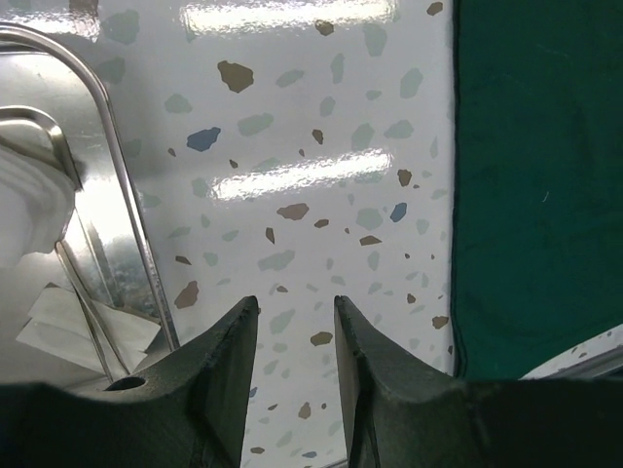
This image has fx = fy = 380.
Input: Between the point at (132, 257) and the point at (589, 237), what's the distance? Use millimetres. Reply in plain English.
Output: The distance separating the point at (132, 257) and the point at (589, 237) is roughly 399 millimetres.
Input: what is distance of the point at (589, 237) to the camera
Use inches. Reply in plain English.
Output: The depth of the point at (589, 237) is 14 inches.
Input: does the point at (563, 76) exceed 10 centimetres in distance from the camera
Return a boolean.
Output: True
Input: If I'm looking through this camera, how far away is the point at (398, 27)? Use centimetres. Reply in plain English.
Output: The depth of the point at (398, 27) is 22 centimetres.
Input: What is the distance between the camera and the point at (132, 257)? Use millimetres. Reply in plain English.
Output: The range from the camera to the point at (132, 257) is 225 millimetres.
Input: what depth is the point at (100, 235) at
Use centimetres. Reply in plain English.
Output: The range from the camera to the point at (100, 235) is 21 centimetres.
